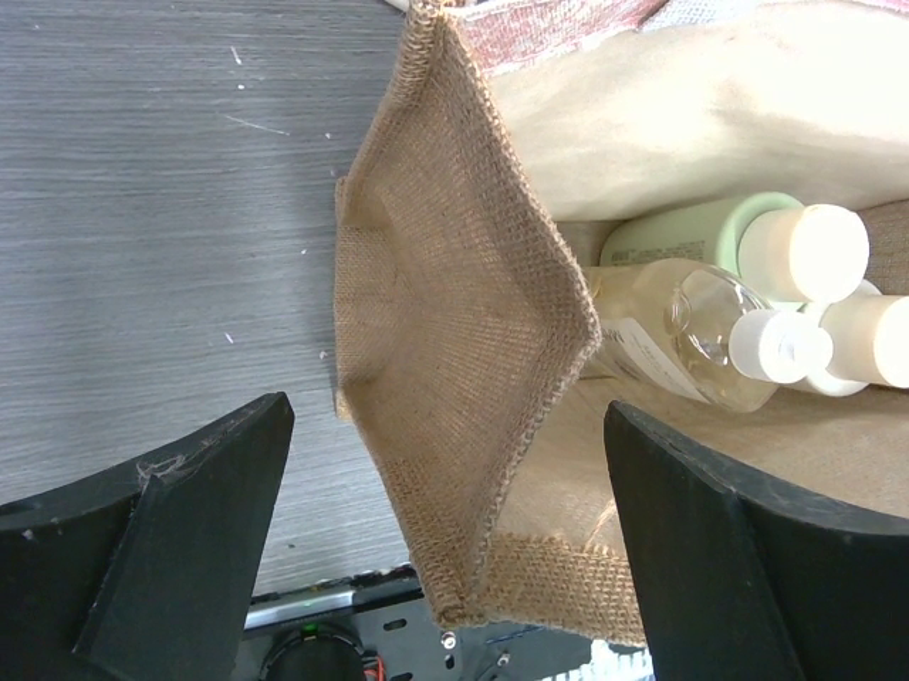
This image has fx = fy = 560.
Please say if the white-capped bottle at [686, 329] is on the left or right of the tool. -> right
Please say if the cream bottle at [797, 254] is on the left or right of the tool. -> right
how far forward along the gripper's pointing direction is the white-capped bottle at [686, 329] relative to the finger tips
In inches, please. Leave out the unit. -> 3.5
find the forward offset of the cream bottle at [797, 254] from the fingertips along the gripper's axis
In inches, please. Leave out the unit. -> 4.4
